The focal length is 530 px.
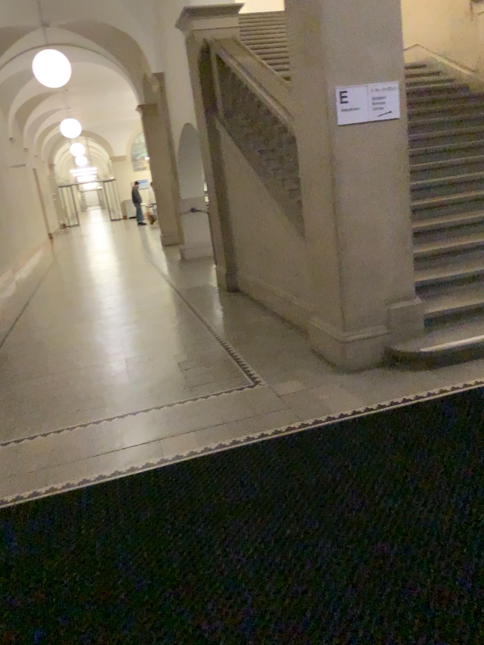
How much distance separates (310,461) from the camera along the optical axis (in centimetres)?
263

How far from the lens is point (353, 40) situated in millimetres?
3186

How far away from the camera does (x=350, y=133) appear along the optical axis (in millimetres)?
3311

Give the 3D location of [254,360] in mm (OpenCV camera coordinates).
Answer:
(107, 350, 4164)

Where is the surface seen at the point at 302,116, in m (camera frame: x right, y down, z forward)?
(0.39, -1.26, 3.38)

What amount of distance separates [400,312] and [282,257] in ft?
5.03

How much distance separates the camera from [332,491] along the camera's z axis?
2.36m

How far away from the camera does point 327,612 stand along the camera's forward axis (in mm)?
1720

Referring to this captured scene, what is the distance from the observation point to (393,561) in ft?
6.21

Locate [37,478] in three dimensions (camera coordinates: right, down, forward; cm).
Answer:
(-106, 86, 280)

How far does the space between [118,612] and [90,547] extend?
0.43 m

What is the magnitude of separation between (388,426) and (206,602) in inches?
56.3

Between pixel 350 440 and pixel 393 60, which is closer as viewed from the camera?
pixel 350 440

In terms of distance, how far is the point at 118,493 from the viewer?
8.39ft

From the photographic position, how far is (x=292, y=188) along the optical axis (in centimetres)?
457

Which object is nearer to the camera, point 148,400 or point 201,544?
point 201,544

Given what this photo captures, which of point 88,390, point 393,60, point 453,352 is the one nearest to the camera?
point 393,60

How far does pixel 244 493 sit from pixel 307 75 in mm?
2467

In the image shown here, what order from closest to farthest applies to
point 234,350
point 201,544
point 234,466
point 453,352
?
point 201,544 < point 234,466 < point 453,352 < point 234,350

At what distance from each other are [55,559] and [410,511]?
1448 mm

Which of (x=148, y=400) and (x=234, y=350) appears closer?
(x=148, y=400)

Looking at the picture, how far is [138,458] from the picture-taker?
2863 mm

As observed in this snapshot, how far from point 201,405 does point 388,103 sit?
7.33ft
